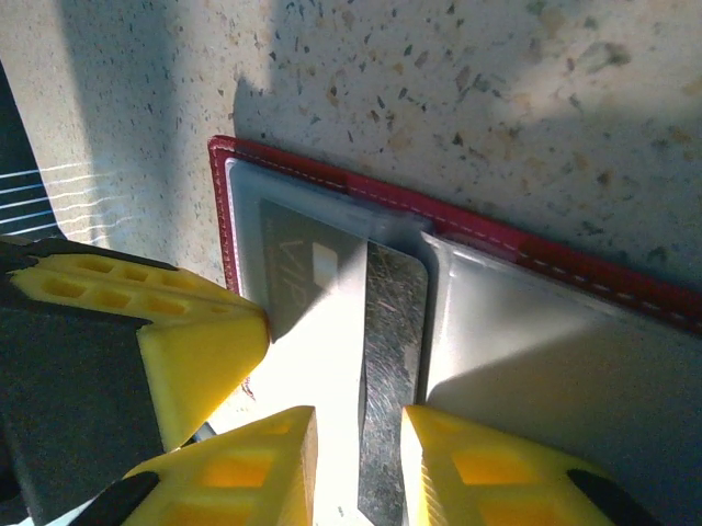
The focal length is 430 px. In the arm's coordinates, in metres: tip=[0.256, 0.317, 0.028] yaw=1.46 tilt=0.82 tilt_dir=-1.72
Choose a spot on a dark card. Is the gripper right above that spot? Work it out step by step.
Dark card: pixel (389, 328)
Where the gripper would land: (387, 406)
Gap right in the image ~ 0.000 m
Gap up in the image ~ 0.021 m
Image right, in the arm's axes = (cos(yaw), sin(yaw)) = (cos(1.46), sin(1.46)) = (0.111, 0.994)
Image up, in the arm's axes = (-sin(yaw), cos(yaw)) = (-0.994, 0.111)
Move = gap right * image right + gap up * image up = 0.000 * (0.111, 0.994) + 0.021 * (-0.994, 0.111) = (-0.021, 0.002) m
New position = tip + move = (0.256, 0.317) + (-0.021, 0.002) = (0.235, 0.319) m
Length of the move = sqrt((-0.021)**2 + 0.002**2) = 0.021 m
Lined up (within 0.02 m)? 0.021 >= 0.02, so no
